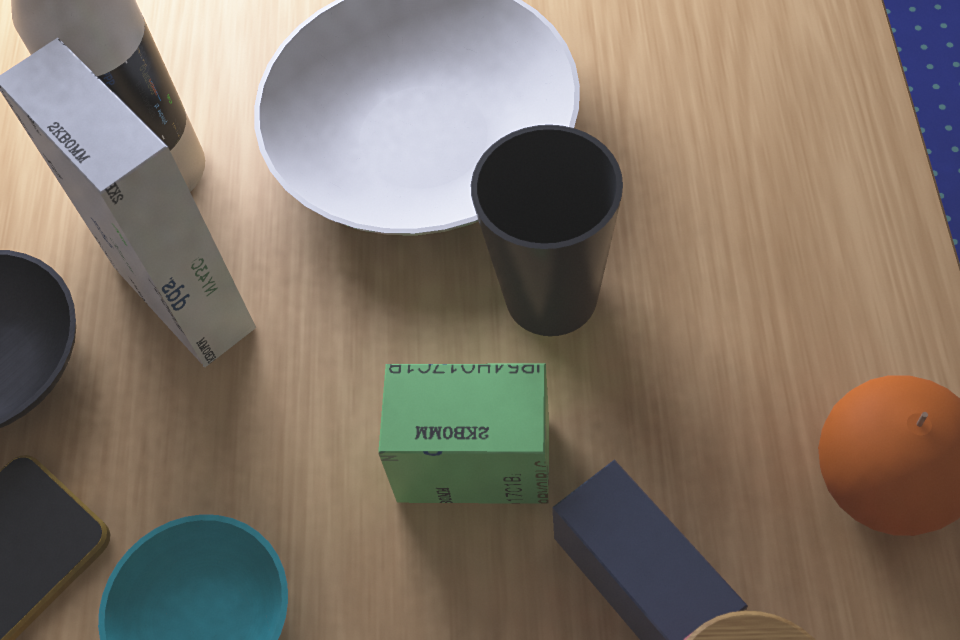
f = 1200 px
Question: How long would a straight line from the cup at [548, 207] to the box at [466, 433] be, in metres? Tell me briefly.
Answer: 0.144 m or so.

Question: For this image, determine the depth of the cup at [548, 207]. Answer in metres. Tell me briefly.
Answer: Roughly 0.630 m from the viewpoint.

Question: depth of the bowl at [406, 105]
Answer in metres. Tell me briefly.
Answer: Depth: 0.726 m.

